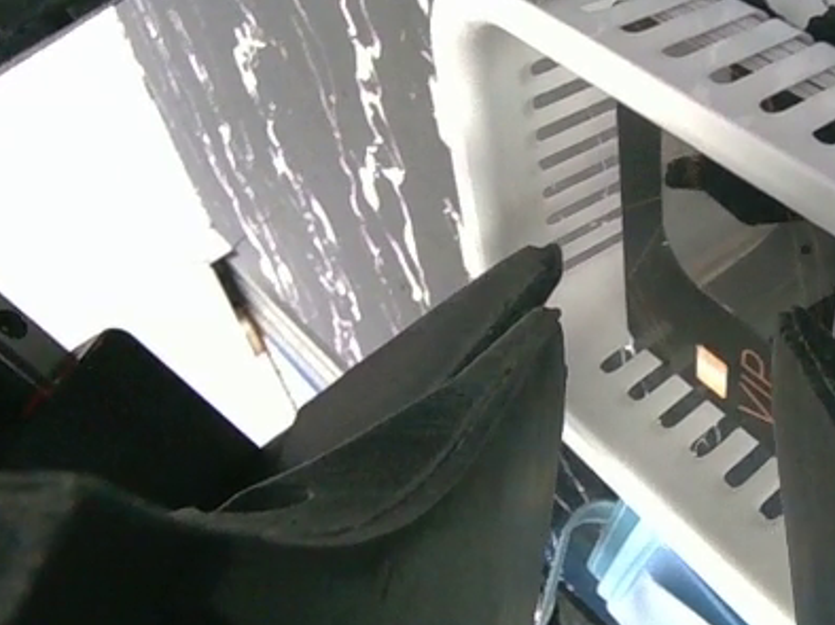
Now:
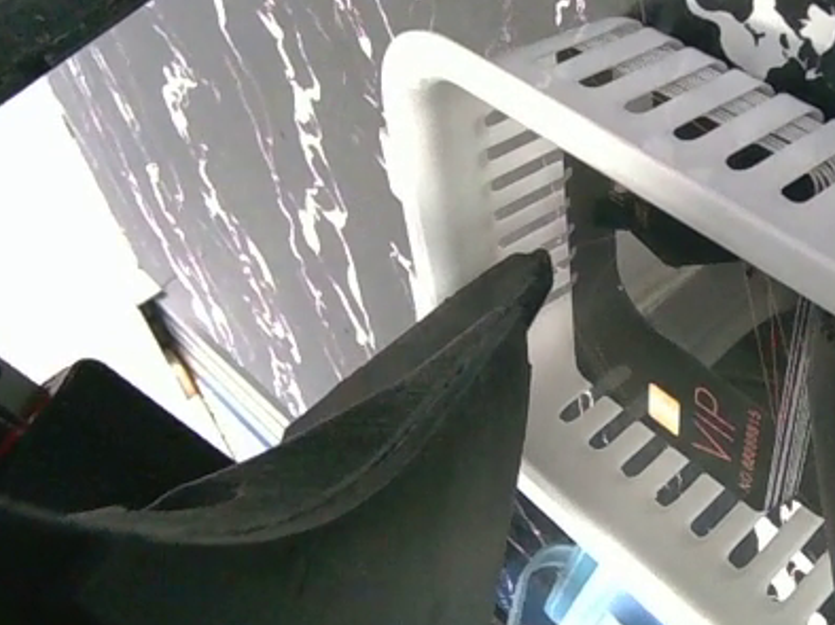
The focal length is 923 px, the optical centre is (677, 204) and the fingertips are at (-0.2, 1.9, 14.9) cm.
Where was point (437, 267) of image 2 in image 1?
[483, 215]
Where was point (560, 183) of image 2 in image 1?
[610, 133]
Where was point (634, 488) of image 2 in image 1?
[671, 438]
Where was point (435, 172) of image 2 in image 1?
[481, 118]
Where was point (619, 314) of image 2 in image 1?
[664, 270]
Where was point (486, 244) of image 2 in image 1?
[531, 193]
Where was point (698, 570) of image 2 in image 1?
[731, 522]
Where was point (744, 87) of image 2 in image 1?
[784, 36]
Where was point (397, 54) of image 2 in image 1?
out of view
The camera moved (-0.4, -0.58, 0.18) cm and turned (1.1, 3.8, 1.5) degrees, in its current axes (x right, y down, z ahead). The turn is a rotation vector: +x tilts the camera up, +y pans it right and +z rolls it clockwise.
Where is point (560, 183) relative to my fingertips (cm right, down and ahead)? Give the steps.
Match in image 1: (610, 133)
Lens distortion: small
With the camera's turn undone = (610, 133) rotated by (-1.1, -3.8, -1.5) degrees = (547, 153)
Parallax in y = 153 - 183 = -30 px
Pixels from centre = 153 - 204 = -51 px
Depth = (focal length * move down - pixels from centre * move ahead) / parallax = (923 * (-0.58) - (-51) * 0.18) / (-30) = (-535.34 - (-9.18)) / (-30) = -526.16 / (-30) = 17.5 cm
Right of the camera = (x - centre x) * depth / focal length = (560 - 677) * 17.5 / 923 = -2.2 cm
Down from the camera = (y - centre y) * depth / focal length = (183 - 204) * 17.5 / 923 = -0.4 cm
From the fingertips = (right, down, depth) - fingertips = (-2.2, -0.4, 17.5) - (-0.2, 1.9, 14.9) = (-2.0, -2.3, 2.6) cm
Would the fingertips close on that exact spot? no
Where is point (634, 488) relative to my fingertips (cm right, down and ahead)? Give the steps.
Match in image 1: (671, 438)
Lens distortion: small
With the camera's turn undone = (671, 438) rotated by (-1.1, -3.8, -1.5) degrees = (616, 458)
Parallax in y = 458 - 488 = -30 px
Pixels from centre = 458 - 204 = 254 px
Depth = (focal length * move down - pixels from centre * move ahead) / parallax = (923 * (-0.58) - 254 * 0.18) / (-30) = (-535.34 - 45.72) / (-30) = -581.06 / (-30) = 19.4 cm
Right of the camera = (x - centre x) * depth / focal length = (634 - 677) * 19.4 / 923 = -0.9 cm
Down from the camera = (y - centre y) * depth / focal length = (488 - 204) * 19.4 / 923 = 6.0 cm
From the fingertips = (right, down, depth) - fingertips = (-0.9, 6.0, 19.4) - (-0.2, 1.9, 14.9) = (-0.7, 4.1, 4.5) cm
Would the fingertips close on that exact spot? no
